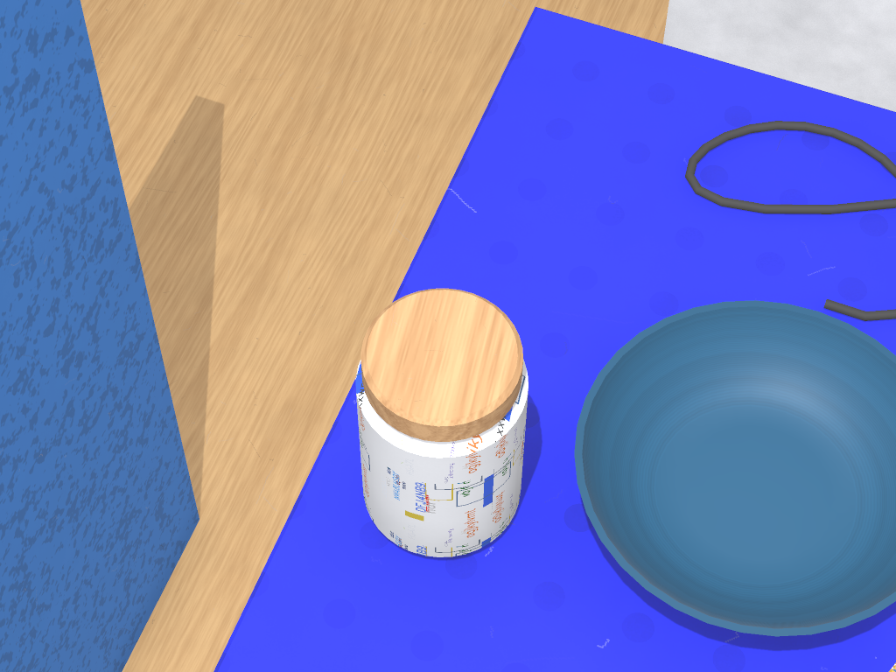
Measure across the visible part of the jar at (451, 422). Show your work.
Actual size ≈ 6.0 cm
Edges: (358, 422), (525, 422)
Apparent size = 525 - 358 = 167 px
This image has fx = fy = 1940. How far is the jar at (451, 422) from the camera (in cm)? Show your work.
Distance from the camera = focal length × actual size / apparent size = 1940 × 6.0 / 167 = 69.7 cm
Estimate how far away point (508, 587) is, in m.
0.749
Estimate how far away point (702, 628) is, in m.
0.740
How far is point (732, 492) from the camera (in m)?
0.767
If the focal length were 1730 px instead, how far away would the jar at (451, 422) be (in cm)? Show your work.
Distance from the camera = focal length × actual size / apparent size = 1730 × 6.0 / 167 = 62.2 cm
